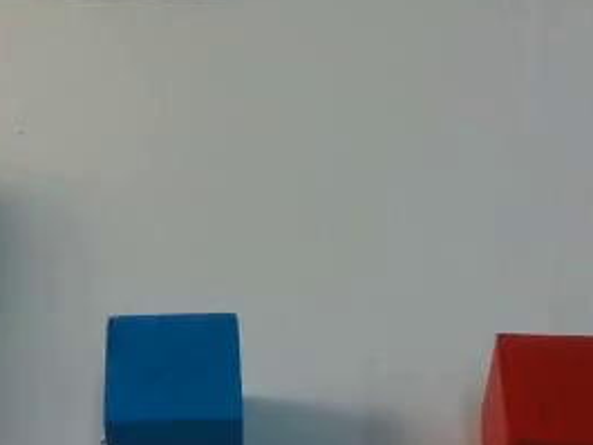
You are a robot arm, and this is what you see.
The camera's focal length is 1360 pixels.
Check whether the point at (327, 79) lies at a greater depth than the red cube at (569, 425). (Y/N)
Y
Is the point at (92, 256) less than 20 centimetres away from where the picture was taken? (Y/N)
N
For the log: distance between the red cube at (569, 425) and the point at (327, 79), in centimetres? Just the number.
26.0
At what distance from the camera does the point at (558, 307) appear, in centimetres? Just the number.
57.2
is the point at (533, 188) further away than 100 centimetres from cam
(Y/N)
N
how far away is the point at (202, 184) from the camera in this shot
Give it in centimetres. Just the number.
62.1
